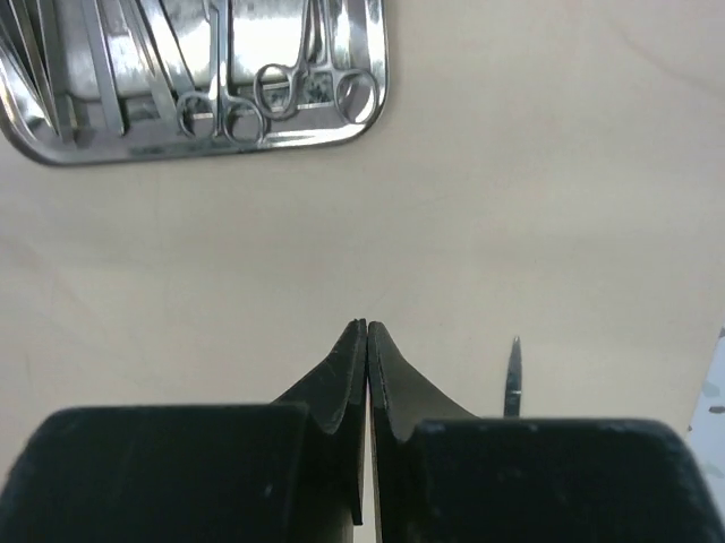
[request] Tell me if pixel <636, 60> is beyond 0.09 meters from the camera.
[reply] Yes
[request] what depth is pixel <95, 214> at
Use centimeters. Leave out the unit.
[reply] 30
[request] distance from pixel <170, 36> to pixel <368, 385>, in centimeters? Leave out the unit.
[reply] 24
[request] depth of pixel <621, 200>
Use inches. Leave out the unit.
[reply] 10
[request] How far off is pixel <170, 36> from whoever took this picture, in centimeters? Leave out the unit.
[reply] 24
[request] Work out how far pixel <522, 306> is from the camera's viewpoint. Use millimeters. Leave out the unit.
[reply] 276
